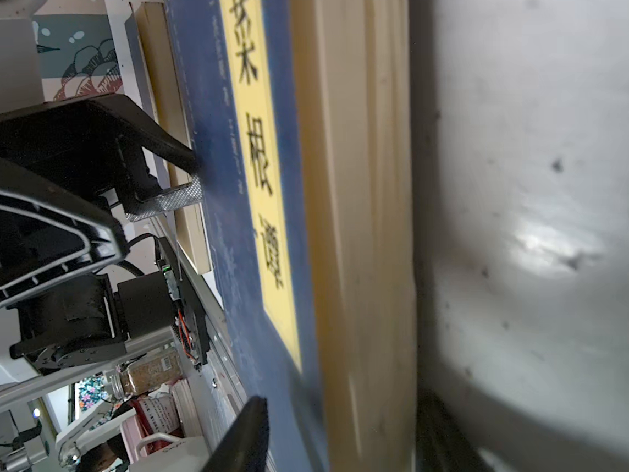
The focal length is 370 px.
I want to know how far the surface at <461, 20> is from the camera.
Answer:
58 millimeters, roughly.
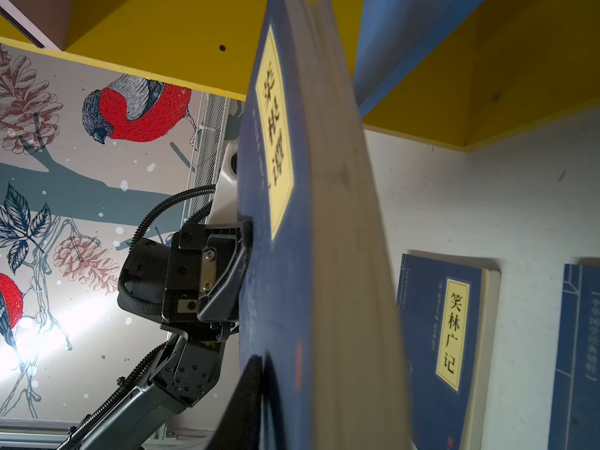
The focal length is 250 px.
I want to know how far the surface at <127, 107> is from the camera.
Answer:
591 millimeters, roughly.
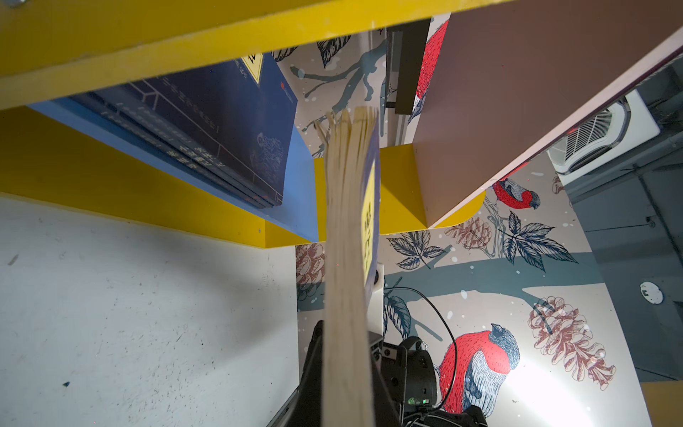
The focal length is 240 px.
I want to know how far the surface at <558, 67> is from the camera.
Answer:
153 millimeters, roughly.
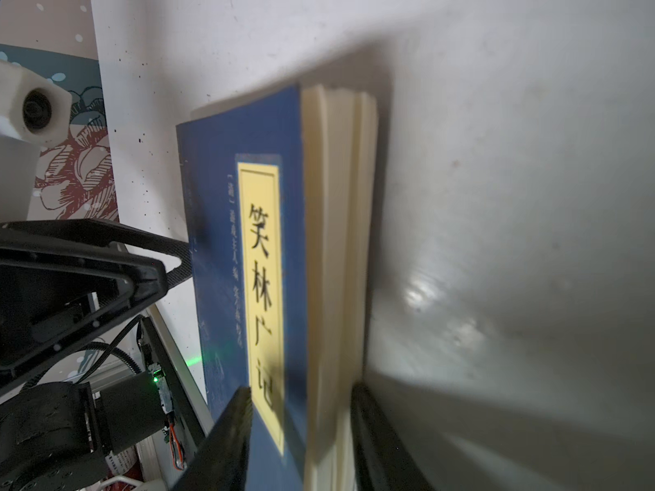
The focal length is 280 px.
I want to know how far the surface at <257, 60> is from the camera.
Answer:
97 millimeters, roughly.
